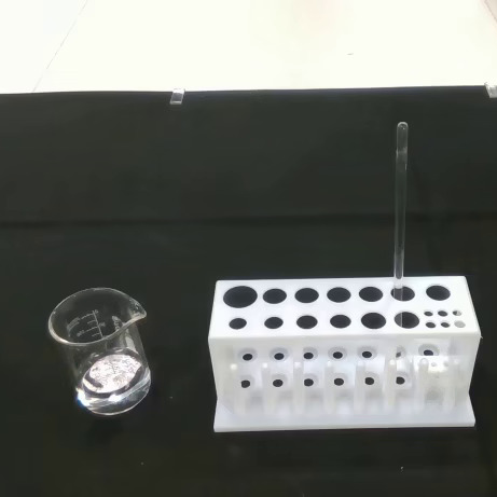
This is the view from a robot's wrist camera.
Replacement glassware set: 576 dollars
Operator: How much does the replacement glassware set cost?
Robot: The replacement glassware set costs 576 dollars.
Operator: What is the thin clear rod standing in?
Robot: The thin clear rod is standing in one of the holes of the white rack.
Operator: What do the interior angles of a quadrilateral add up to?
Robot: 360 degrees
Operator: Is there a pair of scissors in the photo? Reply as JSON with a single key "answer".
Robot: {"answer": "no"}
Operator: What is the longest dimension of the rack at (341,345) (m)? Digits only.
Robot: 0.227
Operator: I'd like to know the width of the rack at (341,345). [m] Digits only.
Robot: 0.132
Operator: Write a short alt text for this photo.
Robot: Simple lab glassware and a white plastic holder sit on a black cloth.
